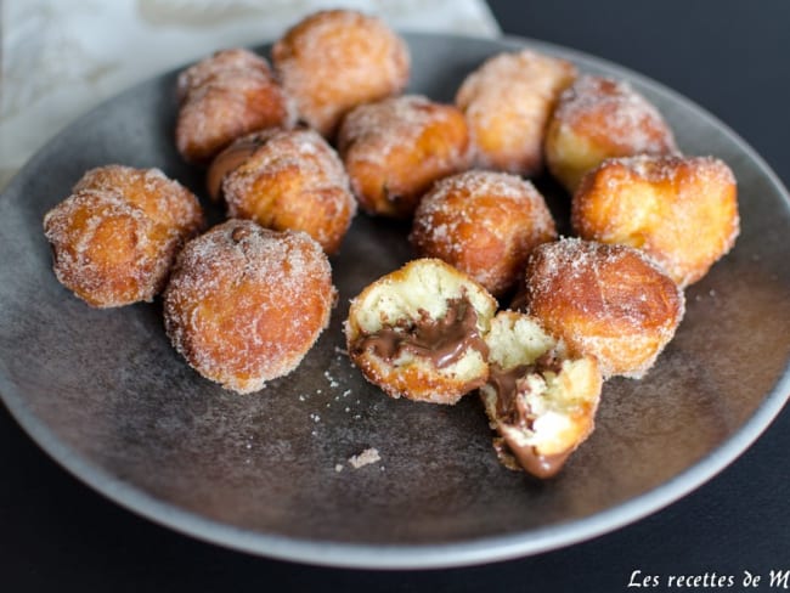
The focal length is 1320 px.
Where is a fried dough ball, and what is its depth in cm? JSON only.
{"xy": [248, 303], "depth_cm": 33.5}
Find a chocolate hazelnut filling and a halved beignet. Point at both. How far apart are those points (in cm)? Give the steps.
Chocolate hazelnut filling: pixel (429, 337), depth: about 33.5 cm
Halved beignet: pixel (537, 395), depth: about 31.7 cm
Gap across the image: about 2.9 cm
Depth gap = 33.5 - 31.7 = 1.8 cm
Total distance = sqrt(gap across the image^2 + depth gap^2) = sqrt(2.9^2 + 1.8^2) = 3.4 cm
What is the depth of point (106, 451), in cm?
31.3
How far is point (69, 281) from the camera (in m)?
0.352
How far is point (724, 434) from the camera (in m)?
0.319
